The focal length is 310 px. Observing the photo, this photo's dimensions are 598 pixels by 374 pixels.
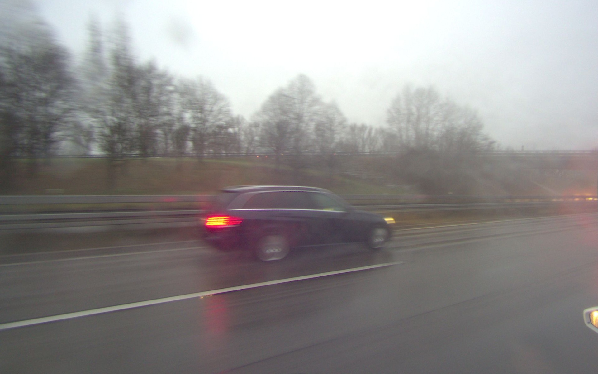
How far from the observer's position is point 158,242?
497cm

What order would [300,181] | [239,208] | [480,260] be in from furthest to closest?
1. [300,181]
2. [480,260]
3. [239,208]

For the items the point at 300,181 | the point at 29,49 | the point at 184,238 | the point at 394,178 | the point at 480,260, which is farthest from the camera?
the point at 394,178

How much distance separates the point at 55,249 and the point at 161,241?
368cm

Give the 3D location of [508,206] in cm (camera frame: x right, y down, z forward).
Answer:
(1292, 106, 1912)

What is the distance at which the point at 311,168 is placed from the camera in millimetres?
56235

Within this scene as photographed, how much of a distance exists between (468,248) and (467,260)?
3.88 feet

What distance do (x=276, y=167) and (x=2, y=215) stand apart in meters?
43.0

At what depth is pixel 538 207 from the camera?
776 inches

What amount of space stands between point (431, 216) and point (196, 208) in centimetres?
1115

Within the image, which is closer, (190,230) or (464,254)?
(190,230)

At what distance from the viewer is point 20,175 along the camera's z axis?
33099 mm

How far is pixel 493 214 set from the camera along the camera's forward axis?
1619 cm

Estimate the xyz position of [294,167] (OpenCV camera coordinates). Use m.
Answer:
(-0.82, -2.72, 39.14)

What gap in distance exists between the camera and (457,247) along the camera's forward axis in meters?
7.75

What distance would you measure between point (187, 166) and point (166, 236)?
39905 mm

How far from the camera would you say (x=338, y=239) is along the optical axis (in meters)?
6.97

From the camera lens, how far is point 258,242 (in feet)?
19.0

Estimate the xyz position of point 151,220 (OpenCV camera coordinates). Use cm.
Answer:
(-242, 49, 495)

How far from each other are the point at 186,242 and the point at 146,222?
0.68 metres

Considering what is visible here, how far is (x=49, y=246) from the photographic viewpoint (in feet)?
22.4

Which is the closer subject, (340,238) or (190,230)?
(190,230)

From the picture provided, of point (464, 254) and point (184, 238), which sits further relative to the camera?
point (464, 254)
